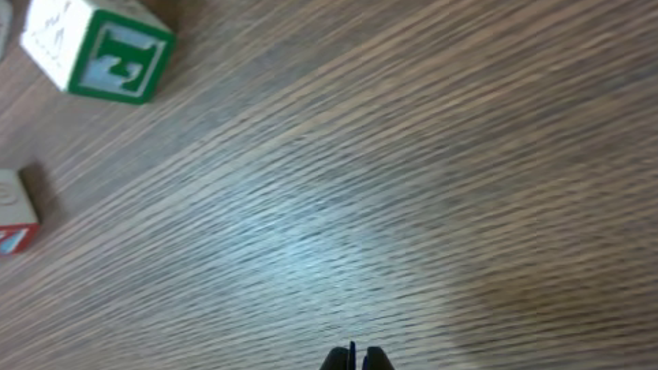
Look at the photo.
Of the spot at (417, 307) and the spot at (138, 279), the more distant from the viewpoint is the spot at (138, 279).
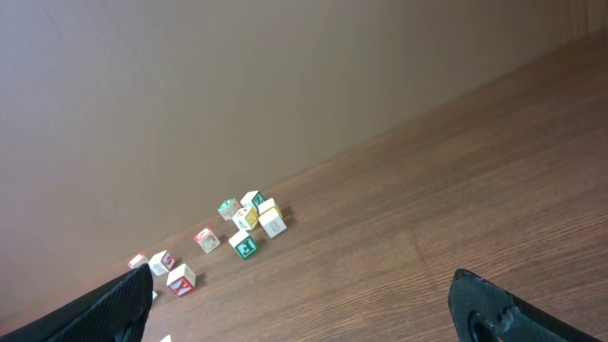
Of the spot at (283, 142) and the spot at (554, 200), the more distant from the viewpoint is the spot at (283, 142).
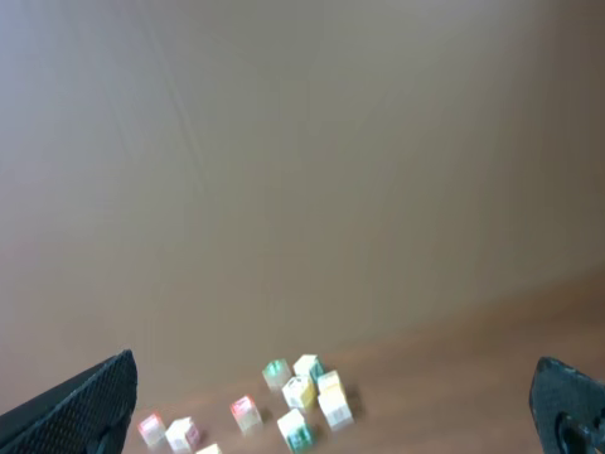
Of the spot at (201, 93) and the spot at (71, 332), the more distant from the viewpoint is the spot at (71, 332).
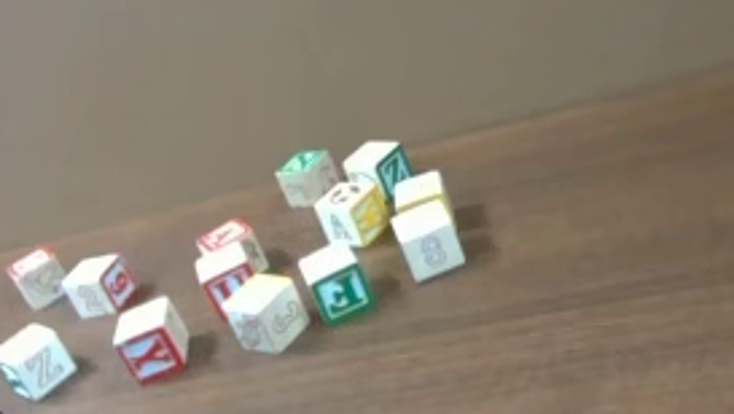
Of the spot at (719, 181) and the spot at (240, 202), the more distant from the viewpoint is the spot at (240, 202).
